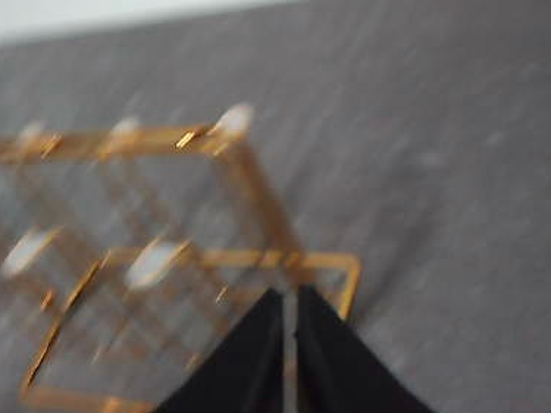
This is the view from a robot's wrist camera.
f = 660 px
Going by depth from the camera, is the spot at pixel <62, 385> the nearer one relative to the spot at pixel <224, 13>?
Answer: yes
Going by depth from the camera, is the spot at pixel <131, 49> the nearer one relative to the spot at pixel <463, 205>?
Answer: no
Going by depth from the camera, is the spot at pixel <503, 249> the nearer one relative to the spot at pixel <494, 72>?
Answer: yes
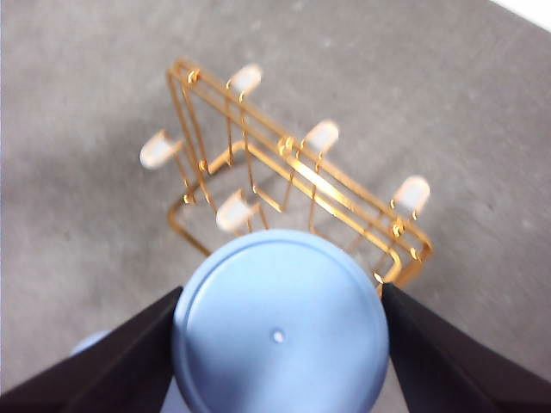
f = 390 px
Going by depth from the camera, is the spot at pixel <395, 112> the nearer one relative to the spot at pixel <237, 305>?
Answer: no
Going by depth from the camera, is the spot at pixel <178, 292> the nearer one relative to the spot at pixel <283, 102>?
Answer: yes
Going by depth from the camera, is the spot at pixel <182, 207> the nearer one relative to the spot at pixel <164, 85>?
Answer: yes
